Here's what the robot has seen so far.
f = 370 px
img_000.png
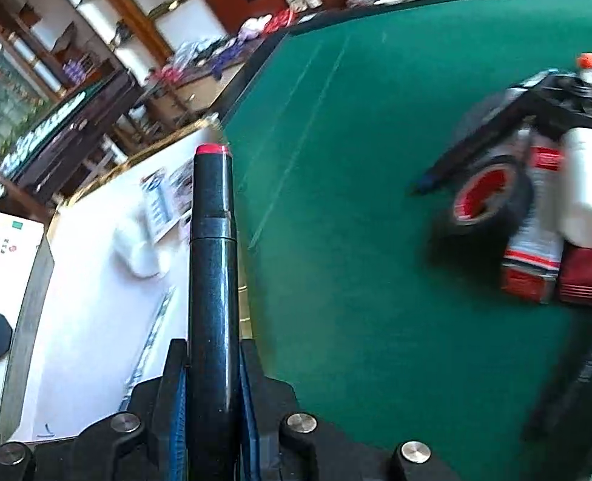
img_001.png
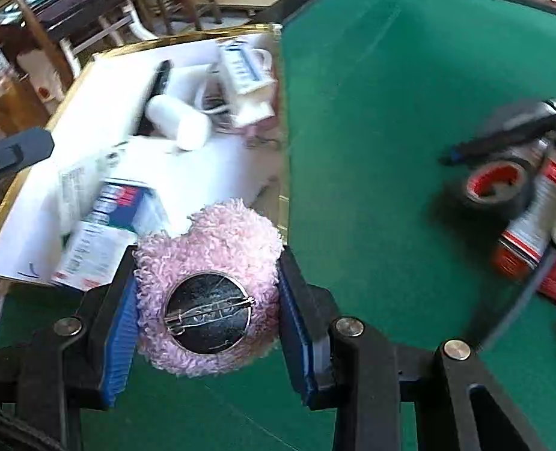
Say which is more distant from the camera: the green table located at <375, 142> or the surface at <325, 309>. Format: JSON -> {"result": "green table located at <375, 142>"}
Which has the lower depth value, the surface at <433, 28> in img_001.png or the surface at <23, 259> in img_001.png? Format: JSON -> {"result": "surface at <23, 259> in img_001.png"}
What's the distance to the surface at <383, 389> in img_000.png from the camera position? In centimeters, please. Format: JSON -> {"result_cm": 17.8}
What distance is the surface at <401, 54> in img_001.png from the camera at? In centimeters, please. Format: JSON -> {"result_cm": 38.3}
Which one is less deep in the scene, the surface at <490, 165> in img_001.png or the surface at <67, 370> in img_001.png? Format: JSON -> {"result": "surface at <67, 370> in img_001.png"}
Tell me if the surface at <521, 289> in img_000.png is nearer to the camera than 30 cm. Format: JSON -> {"result": true}
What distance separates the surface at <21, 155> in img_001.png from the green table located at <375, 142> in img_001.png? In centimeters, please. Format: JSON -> {"result_cm": 26.5}
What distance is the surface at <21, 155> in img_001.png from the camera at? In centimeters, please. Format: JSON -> {"result_cm": 15.0}
